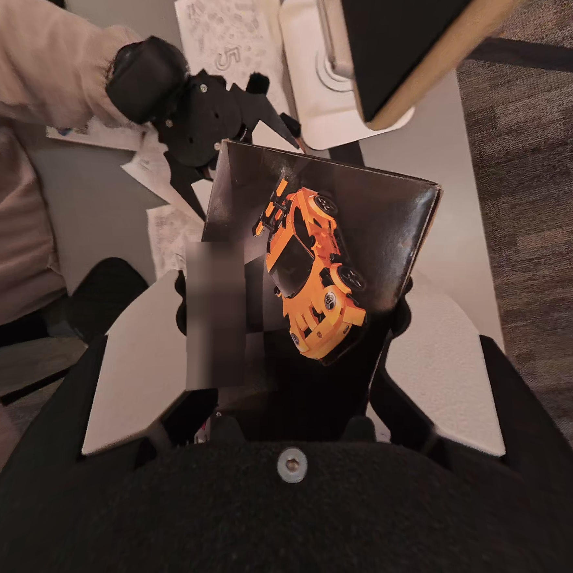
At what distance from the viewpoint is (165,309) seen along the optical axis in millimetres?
95

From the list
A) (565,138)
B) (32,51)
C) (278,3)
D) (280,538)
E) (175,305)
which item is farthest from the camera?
(565,138)

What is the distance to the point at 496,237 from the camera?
3.288ft

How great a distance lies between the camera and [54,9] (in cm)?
26.2

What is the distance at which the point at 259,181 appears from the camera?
0.116m

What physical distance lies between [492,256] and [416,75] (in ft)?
3.660

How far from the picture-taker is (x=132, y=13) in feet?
1.411

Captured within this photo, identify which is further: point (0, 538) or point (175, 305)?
point (175, 305)

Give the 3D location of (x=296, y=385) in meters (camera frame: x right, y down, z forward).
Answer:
(0.005, 0.045, 0.121)

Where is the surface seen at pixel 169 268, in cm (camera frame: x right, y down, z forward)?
(-20.7, -3.1, 46.6)

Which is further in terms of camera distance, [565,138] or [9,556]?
[565,138]

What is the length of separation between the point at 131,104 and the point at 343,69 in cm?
19.5

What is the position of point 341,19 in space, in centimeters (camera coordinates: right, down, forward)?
(5.0, -24.3, 23.2)

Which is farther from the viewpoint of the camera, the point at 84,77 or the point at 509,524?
the point at 84,77

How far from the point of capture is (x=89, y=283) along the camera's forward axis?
0.504 metres

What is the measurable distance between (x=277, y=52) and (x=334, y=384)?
1.583 feet

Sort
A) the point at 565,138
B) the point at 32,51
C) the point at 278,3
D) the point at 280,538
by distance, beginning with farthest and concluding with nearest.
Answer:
1. the point at 565,138
2. the point at 278,3
3. the point at 32,51
4. the point at 280,538

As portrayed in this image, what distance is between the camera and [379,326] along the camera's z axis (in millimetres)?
107

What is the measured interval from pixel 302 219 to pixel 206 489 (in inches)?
3.66

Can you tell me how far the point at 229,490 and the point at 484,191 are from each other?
128.1cm

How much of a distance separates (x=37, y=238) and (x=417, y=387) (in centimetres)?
68.6

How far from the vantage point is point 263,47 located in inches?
14.62

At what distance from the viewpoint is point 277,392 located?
125mm
